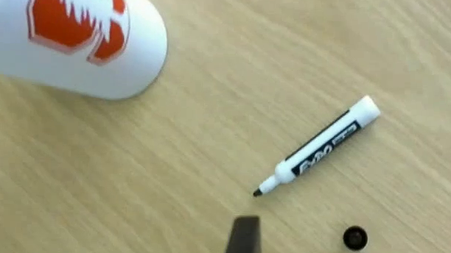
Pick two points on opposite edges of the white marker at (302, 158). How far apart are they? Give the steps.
Real span ≈ 11.9 cm
Edge pixels: (254, 196), (374, 104)
Apparent span = √((374 − 254)² + (196 − 104)²) = 151 px
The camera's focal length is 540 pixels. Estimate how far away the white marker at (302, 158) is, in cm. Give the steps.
Depth = focal length × real span / apparent span = 540 × 11.9 / 151 = 42.6 cm
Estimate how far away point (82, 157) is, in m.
0.465
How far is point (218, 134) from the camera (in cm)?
44.6
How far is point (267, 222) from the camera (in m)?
0.442
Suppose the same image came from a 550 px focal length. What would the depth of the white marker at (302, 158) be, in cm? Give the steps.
Depth = focal length × real span / apparent span = 550 × 11.9 / 151 = 43.3 cm
